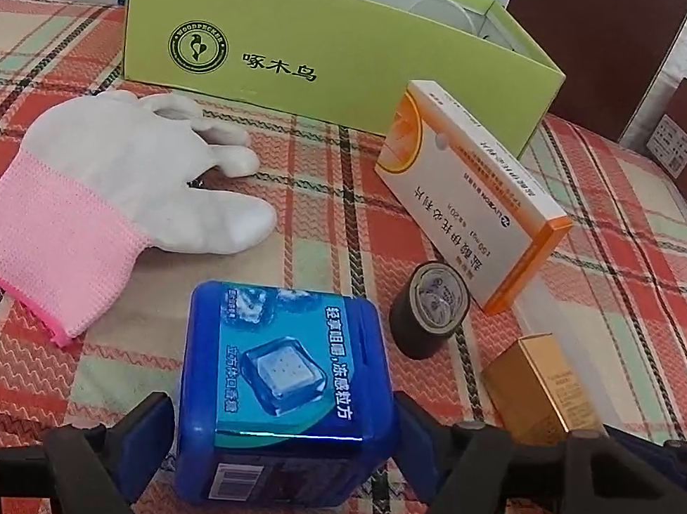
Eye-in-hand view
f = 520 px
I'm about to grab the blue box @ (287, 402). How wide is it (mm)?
Somewhere near 54mm.
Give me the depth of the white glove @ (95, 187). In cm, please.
Depth: 19.3cm.
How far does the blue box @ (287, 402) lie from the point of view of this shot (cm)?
It's roughly 12.6cm from the lens.
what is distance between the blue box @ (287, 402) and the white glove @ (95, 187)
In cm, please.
It's about 11.9cm.
